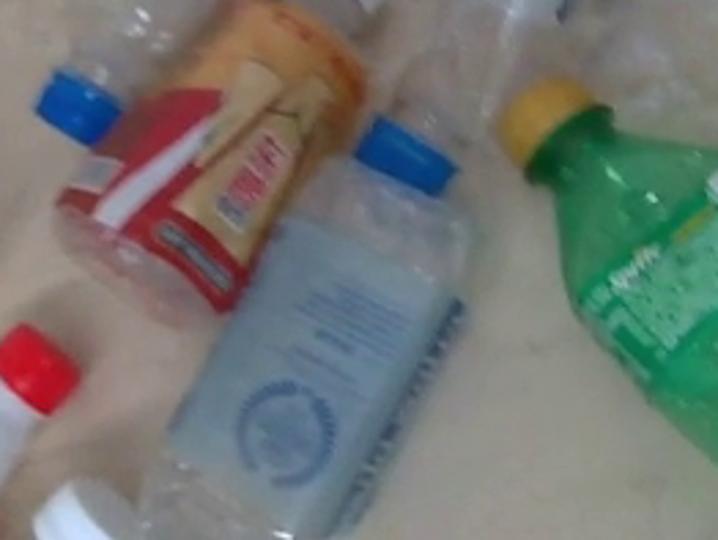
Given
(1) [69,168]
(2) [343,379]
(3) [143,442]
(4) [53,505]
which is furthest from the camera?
(1) [69,168]

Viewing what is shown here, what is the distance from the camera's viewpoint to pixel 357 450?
292 mm

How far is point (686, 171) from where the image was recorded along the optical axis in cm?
28.8

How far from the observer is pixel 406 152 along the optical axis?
317 millimetres

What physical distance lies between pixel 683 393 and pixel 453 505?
87 mm

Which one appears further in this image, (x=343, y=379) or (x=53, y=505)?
(x=53, y=505)

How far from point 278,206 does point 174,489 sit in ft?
0.29

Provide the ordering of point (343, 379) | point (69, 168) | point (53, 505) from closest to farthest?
point (343, 379), point (53, 505), point (69, 168)

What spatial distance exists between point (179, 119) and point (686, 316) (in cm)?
14.7

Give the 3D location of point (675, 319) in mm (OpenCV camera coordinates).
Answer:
(77, 12, 274)

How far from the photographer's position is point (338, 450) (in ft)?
0.95

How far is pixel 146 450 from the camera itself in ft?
1.19

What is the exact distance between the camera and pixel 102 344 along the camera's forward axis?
0.37 meters

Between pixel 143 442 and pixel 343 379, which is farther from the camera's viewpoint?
pixel 143 442

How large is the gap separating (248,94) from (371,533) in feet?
0.46

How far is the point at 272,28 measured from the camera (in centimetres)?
32.0

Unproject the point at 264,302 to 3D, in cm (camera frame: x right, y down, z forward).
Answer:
(-2.7, 0.9, 30.4)

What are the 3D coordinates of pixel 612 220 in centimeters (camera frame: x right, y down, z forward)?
(6.7, -1.4, 29.4)

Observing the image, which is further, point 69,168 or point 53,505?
point 69,168

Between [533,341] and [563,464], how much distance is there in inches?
1.46

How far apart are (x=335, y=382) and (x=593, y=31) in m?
0.15

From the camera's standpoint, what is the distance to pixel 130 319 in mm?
371

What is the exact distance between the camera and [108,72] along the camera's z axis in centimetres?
35.2
